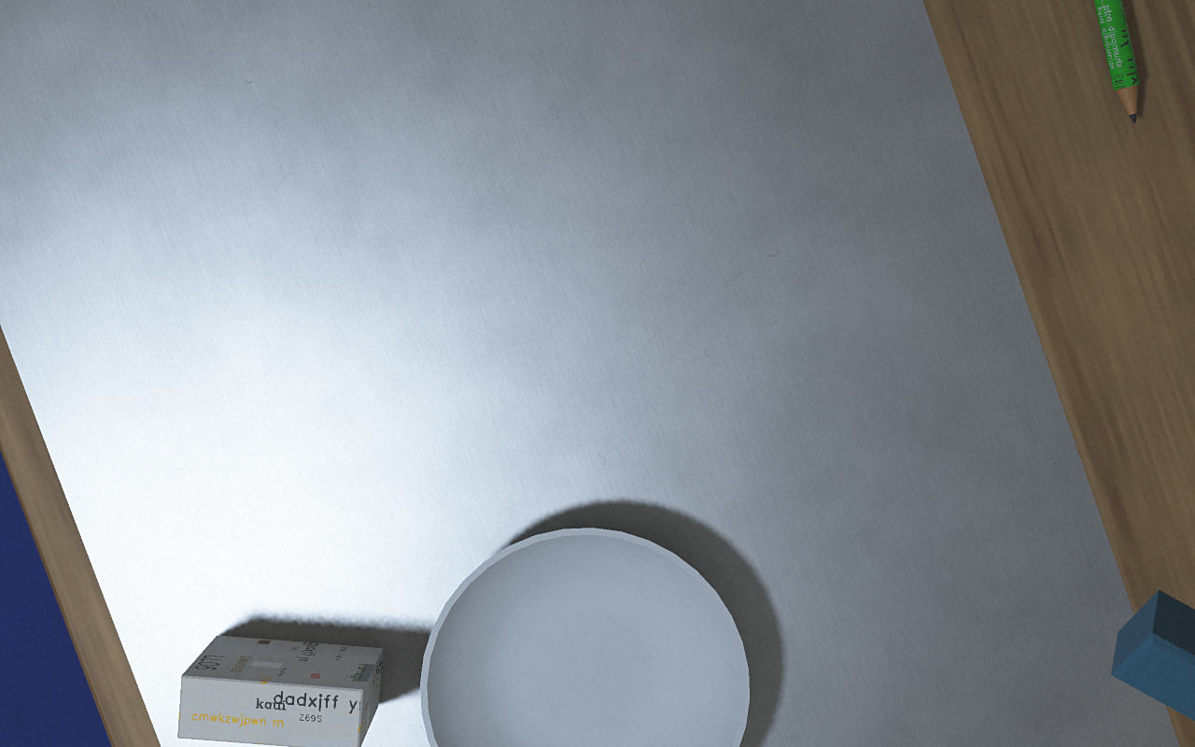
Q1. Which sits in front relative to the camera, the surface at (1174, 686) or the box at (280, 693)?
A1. The surface at (1174, 686), I think.

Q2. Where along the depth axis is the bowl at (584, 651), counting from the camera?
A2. The depth is 96.0 centimetres.

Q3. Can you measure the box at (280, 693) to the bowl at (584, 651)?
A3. Roughly 14.7 centimetres in a straight line.

